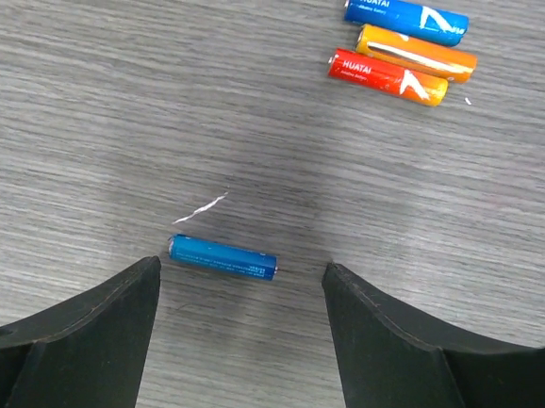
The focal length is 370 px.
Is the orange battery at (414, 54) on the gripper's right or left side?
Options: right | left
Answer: right
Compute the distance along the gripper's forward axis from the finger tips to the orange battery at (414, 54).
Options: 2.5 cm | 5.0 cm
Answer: 5.0 cm
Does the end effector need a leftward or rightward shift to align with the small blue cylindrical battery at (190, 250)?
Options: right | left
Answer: left
